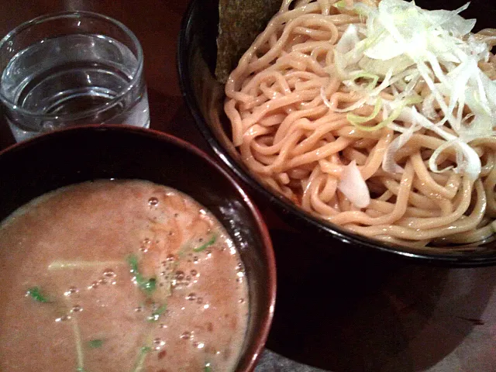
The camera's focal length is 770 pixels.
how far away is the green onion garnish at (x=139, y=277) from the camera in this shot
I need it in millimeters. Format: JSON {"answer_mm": 347}
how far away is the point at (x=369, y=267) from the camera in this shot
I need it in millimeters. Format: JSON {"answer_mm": 442}
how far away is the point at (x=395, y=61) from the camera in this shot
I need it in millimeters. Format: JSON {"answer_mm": 446}
